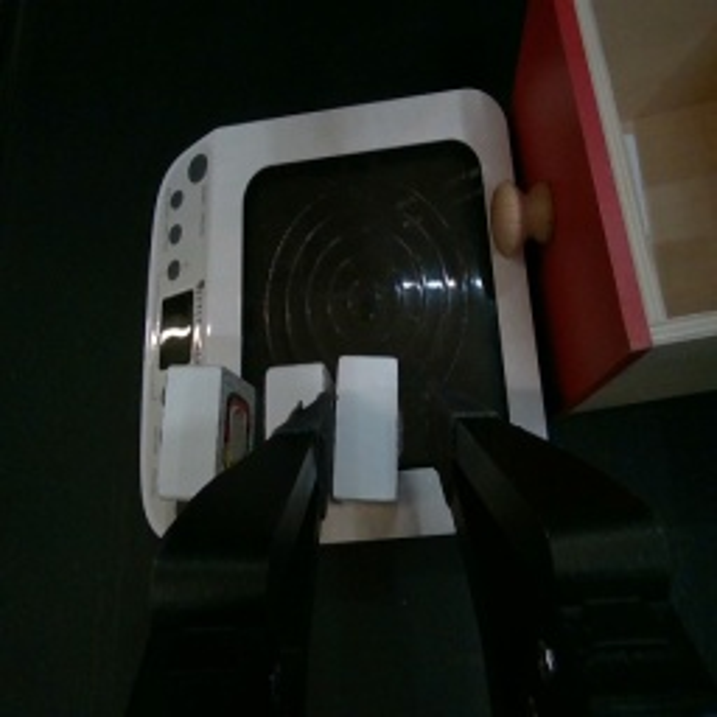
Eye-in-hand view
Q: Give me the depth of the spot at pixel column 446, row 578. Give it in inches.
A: 7.4 in
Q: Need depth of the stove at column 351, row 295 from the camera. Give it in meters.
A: 0.205 m
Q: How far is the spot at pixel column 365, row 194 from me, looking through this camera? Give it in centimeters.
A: 21.2 cm
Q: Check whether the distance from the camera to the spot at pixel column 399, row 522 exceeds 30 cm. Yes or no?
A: no
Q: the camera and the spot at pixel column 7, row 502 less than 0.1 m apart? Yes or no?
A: no
